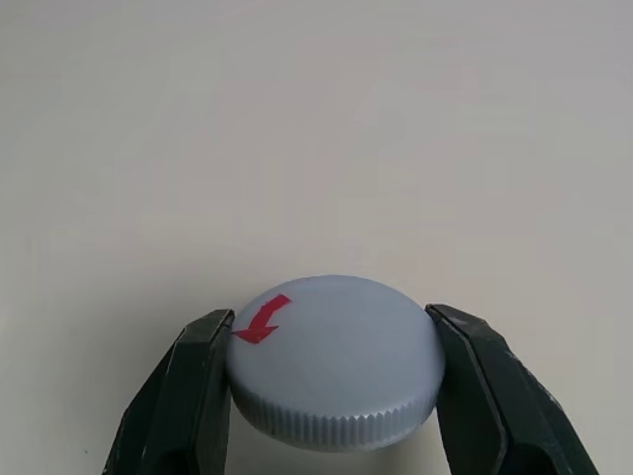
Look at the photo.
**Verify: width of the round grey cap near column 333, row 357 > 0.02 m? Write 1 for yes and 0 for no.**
1

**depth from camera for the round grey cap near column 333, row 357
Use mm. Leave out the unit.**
103

